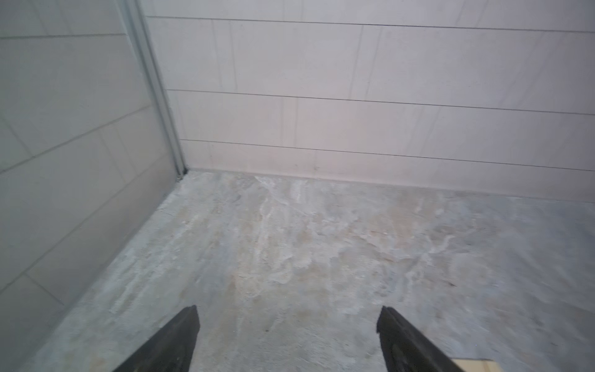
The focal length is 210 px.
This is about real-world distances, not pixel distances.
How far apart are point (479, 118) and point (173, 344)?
0.680m

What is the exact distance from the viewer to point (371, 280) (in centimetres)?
35.5

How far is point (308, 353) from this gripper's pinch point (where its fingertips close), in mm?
229

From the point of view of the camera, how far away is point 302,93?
19.72 inches

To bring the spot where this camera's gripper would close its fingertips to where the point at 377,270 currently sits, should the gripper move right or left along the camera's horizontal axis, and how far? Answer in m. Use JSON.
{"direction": "right", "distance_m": 0.161}

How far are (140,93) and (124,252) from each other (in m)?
0.335

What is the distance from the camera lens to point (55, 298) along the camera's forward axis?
33.8 centimetres

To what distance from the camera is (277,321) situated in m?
0.301

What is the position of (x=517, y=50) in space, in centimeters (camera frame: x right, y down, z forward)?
(45.5, -27.2, 41.2)

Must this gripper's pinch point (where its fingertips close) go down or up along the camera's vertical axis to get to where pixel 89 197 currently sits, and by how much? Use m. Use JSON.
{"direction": "up", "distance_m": 0.053}

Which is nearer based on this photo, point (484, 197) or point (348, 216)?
point (348, 216)

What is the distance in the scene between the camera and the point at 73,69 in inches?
13.63

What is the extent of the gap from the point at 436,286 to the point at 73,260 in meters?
0.629

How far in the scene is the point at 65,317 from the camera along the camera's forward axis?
0.971 feet

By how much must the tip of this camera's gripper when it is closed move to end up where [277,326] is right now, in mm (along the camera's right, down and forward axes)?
(-13, 121, 202)

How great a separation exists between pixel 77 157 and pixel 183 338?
1.462ft

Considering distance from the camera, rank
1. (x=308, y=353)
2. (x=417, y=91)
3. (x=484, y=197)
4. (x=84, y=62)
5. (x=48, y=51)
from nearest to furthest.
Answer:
(x=308, y=353) → (x=48, y=51) → (x=84, y=62) → (x=417, y=91) → (x=484, y=197)

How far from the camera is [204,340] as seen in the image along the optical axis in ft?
0.920

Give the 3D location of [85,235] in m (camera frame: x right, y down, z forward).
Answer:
(-0.372, 0.063, 0.382)

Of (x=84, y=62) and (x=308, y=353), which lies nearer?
(x=308, y=353)

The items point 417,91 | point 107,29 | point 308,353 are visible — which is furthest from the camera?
point 417,91

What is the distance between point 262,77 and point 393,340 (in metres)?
0.527

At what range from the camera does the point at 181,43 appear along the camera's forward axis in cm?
46.8

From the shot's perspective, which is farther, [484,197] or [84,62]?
[484,197]

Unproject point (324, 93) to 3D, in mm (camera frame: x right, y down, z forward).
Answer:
(89, -233, 495)

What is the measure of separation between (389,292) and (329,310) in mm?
108

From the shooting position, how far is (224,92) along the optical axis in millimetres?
518
